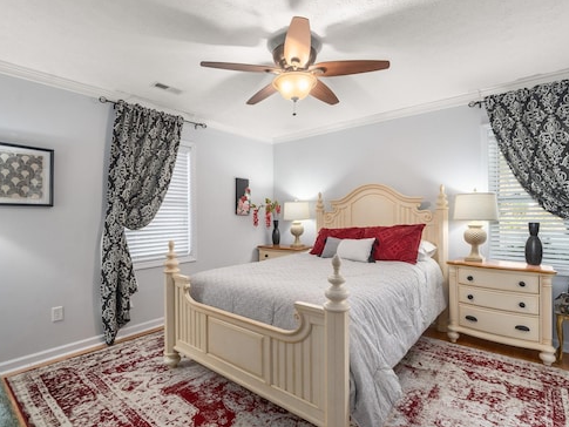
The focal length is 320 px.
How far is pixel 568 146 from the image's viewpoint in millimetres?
2747

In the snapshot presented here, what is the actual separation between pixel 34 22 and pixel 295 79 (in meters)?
1.74

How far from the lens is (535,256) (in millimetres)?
2743

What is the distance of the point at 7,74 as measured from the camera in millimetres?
2735

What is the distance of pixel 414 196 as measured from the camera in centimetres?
372

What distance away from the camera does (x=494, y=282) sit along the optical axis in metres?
2.78

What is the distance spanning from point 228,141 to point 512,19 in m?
3.26

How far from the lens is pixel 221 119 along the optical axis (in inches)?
164

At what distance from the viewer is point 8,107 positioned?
8.97 feet

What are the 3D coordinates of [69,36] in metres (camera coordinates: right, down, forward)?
(-1.50, -1.23, 2.36)

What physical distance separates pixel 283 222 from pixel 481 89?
9.87ft

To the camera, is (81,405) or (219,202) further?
(219,202)

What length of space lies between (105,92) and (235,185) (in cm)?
186

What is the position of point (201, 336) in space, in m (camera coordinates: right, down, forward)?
(-0.62, 0.92, 2.34)

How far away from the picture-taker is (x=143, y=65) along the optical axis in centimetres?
276

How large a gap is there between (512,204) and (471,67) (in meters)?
1.37

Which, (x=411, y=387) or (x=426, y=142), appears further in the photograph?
(x=426, y=142)

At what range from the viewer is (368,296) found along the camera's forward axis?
1.94 metres

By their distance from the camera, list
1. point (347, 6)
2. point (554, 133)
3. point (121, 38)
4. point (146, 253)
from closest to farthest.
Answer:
point (347, 6) < point (121, 38) < point (554, 133) < point (146, 253)

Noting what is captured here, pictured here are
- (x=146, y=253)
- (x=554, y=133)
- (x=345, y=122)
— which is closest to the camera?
(x=554, y=133)

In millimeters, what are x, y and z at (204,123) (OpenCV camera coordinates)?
(-1005, -1121, 4157)

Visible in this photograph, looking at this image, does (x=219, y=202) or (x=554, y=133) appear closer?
(x=554, y=133)

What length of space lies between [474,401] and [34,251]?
11.9ft
